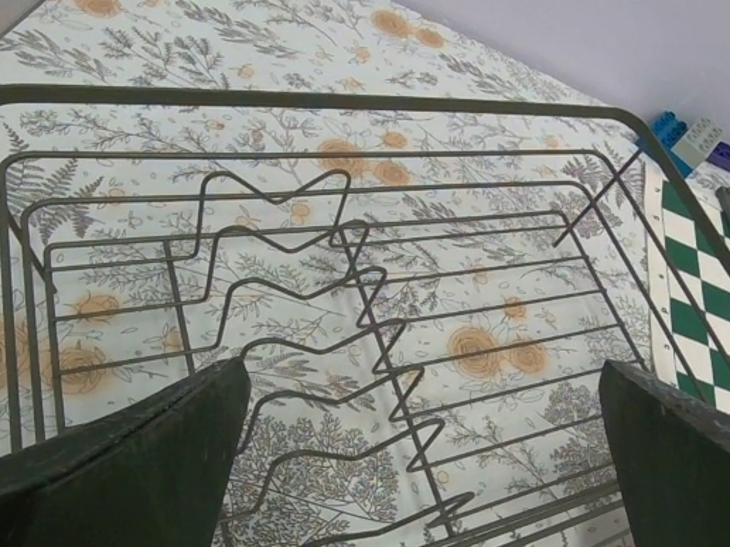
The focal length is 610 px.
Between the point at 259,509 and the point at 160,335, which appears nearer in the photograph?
the point at 259,509

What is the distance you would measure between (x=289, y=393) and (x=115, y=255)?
13.3 centimetres

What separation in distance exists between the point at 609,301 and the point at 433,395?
0.186 metres

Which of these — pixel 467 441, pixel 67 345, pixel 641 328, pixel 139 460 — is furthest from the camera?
pixel 641 328

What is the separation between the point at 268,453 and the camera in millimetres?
336

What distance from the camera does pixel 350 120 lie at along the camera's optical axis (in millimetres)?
506

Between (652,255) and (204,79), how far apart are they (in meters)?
0.402

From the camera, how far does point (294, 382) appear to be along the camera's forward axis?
1.194 feet

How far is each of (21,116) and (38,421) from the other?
0.211m

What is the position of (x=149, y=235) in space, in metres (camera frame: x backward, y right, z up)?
(-0.393, -0.132, 0.023)

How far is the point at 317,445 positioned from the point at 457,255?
0.185m

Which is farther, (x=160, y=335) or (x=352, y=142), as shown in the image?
(x=352, y=142)

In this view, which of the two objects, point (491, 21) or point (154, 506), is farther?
point (491, 21)

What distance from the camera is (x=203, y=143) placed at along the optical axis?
1.470ft

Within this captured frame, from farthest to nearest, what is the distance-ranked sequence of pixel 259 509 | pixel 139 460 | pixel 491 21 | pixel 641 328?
pixel 491 21
pixel 641 328
pixel 259 509
pixel 139 460

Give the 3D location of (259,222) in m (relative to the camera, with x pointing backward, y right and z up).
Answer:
(-0.422, -0.070, 0.034)

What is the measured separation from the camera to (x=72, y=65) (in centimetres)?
45.4

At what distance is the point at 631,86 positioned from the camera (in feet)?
2.062

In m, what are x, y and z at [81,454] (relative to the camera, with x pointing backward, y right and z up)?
(-0.090, -0.040, -0.026)

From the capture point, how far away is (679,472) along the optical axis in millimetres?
95

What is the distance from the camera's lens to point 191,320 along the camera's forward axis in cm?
36.8

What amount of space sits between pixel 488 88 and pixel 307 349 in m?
0.349

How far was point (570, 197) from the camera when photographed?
534mm
